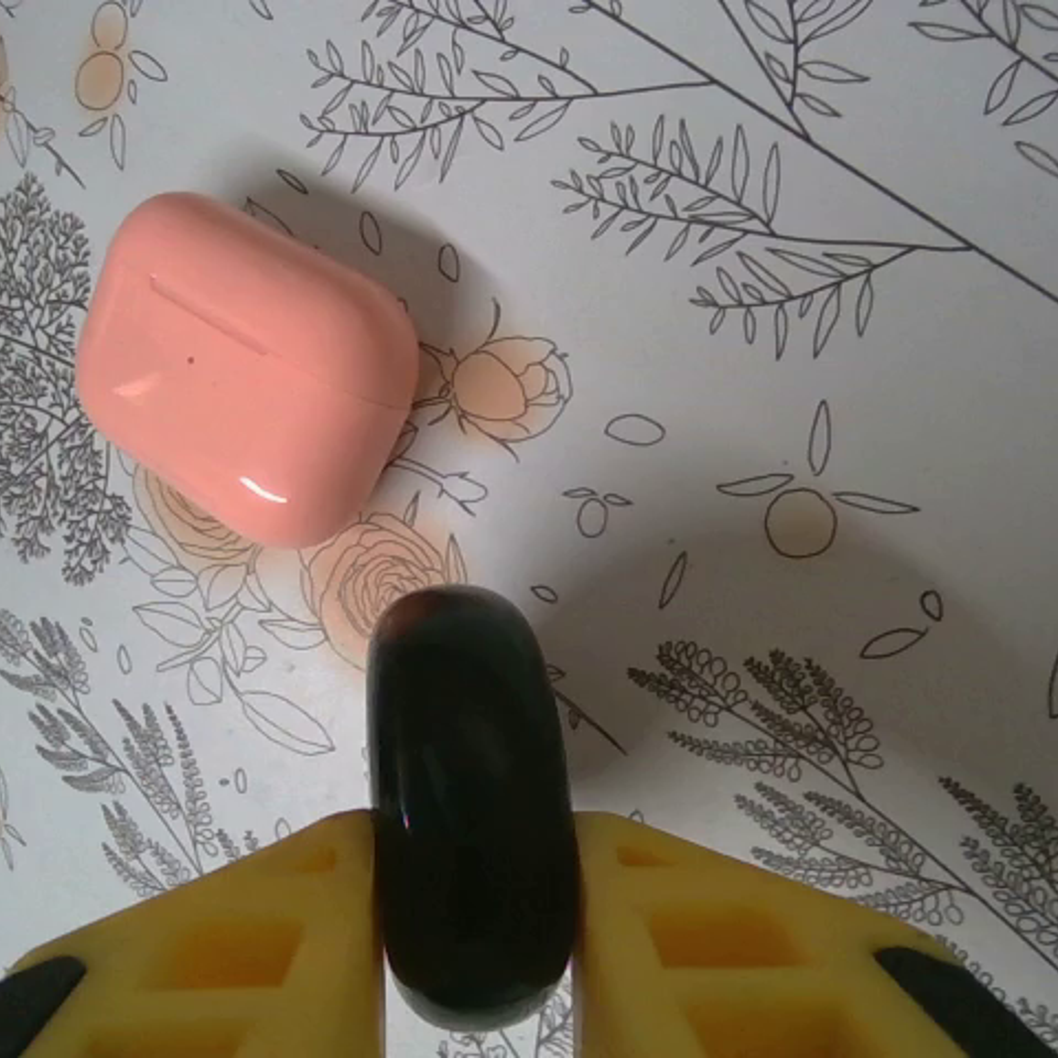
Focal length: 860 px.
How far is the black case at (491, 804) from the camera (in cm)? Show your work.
Physical size ≈ 1.9 cm
Endpoints: (374, 811), (569, 800)
Size in the image = √((569 − 374)² + (811 − 800)²) = 195 px
Depth = focal length × physical size ÷ size in the image = 860 × 1.9 ÷ 195 = 8.4 cm
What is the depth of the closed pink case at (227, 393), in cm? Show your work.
Physical size ≈ 4.3 cm
Endpoints: (178, 490), (304, 245)
Size in the image = √((304 − 178)² + (490 − 245)²) = 276 px
Depth = focal length × physical size ÷ size in the image = 860 × 4.3 ÷ 276 = 13.4 cm
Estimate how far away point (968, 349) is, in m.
0.104
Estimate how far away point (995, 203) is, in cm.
10.3
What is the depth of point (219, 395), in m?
0.129
